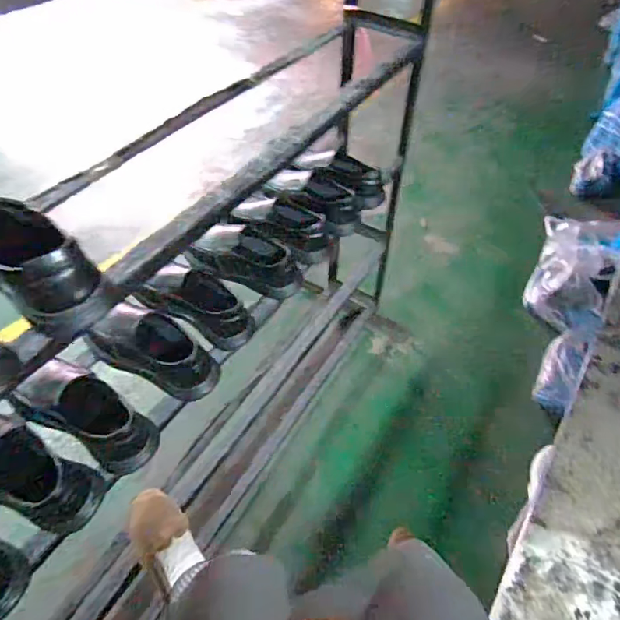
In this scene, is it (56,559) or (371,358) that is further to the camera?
(371,358)

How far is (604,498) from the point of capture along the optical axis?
699mm

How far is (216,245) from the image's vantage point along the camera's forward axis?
36.47 inches

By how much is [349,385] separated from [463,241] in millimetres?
1487

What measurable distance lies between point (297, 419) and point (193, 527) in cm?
40.6

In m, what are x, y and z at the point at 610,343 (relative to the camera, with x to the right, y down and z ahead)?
(0.533, 0.057, 0.841)

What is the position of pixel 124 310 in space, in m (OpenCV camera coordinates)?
(-0.301, -0.004, 0.816)

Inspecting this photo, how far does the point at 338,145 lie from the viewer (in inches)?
50.95

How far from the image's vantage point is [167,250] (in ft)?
1.950

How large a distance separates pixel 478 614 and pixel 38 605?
116.3 cm

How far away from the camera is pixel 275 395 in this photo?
144.3 cm

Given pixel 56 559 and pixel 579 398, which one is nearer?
pixel 579 398

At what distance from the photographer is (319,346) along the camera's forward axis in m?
1.562

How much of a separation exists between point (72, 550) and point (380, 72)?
1.417 metres

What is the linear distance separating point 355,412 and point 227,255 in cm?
89.9

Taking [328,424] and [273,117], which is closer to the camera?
[328,424]

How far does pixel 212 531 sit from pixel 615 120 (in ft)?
8.053

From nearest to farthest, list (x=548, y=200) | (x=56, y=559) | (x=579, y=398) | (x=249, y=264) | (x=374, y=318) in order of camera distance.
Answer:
(x=579, y=398) < (x=249, y=264) < (x=56, y=559) < (x=374, y=318) < (x=548, y=200)

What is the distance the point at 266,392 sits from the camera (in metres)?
1.435

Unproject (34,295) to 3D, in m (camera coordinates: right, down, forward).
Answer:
(-0.259, -0.016, 0.475)

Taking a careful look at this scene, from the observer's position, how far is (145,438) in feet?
2.410

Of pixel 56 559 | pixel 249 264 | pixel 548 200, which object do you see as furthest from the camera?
pixel 548 200

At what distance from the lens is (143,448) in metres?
0.732
